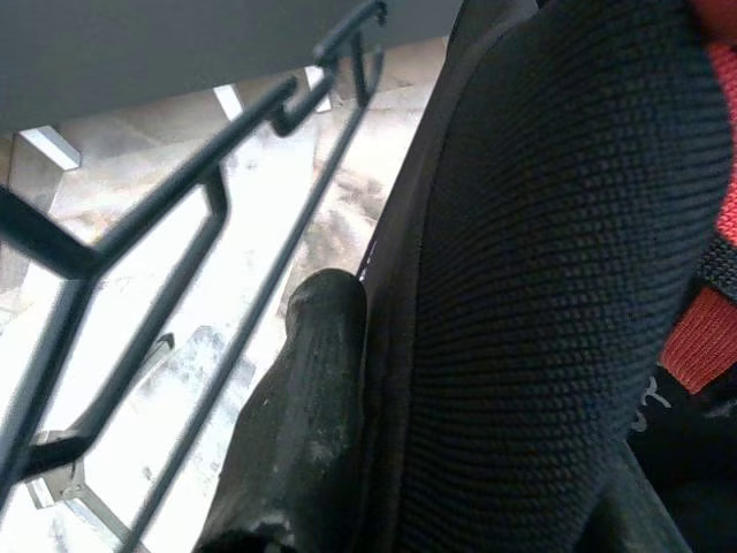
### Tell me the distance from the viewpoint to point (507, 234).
5.8 cm

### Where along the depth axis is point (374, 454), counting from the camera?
6.4 cm

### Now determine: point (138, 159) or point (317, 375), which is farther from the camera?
point (138, 159)

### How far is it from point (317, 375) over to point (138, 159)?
109.6 cm

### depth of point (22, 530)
75.0 cm

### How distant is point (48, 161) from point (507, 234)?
122.4 cm

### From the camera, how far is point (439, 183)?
7.1 cm

